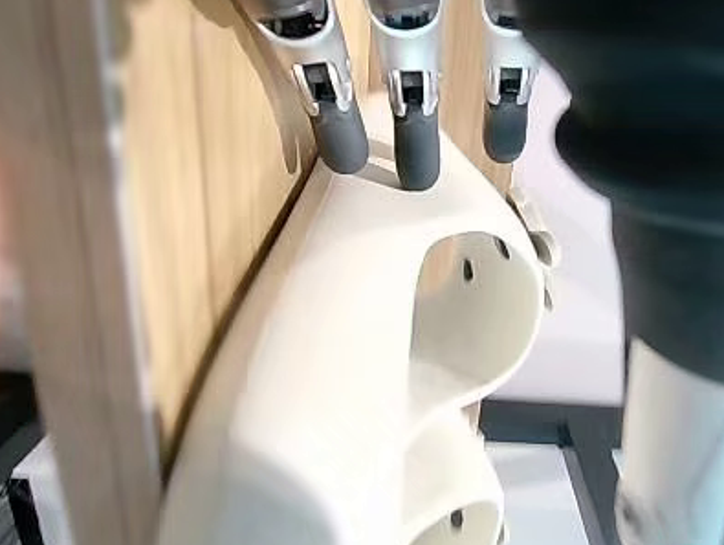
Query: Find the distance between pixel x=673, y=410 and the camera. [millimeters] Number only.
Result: 57
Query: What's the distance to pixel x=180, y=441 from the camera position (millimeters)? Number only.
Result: 70
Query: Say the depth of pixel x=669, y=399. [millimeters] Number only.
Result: 57
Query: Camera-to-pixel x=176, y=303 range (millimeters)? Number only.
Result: 65
